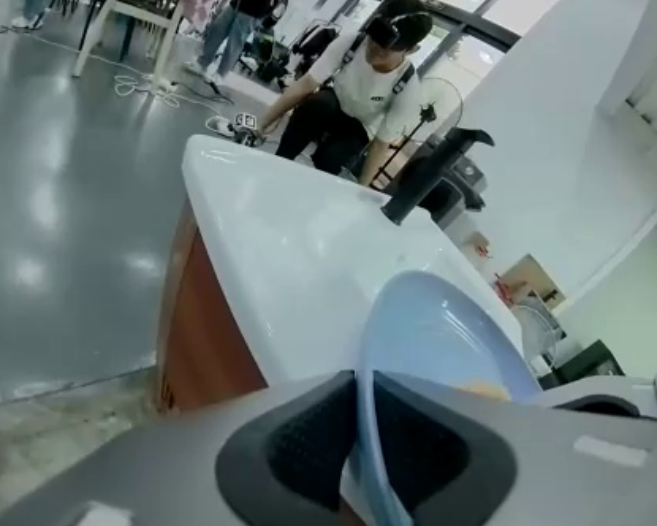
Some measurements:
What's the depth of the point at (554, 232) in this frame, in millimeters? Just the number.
1672
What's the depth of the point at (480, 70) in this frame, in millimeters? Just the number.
2013
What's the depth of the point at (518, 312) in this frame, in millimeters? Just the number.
1575
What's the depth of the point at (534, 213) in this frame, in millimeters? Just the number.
1773
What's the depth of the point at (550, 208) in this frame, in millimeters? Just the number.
1671
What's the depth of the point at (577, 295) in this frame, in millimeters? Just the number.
1575
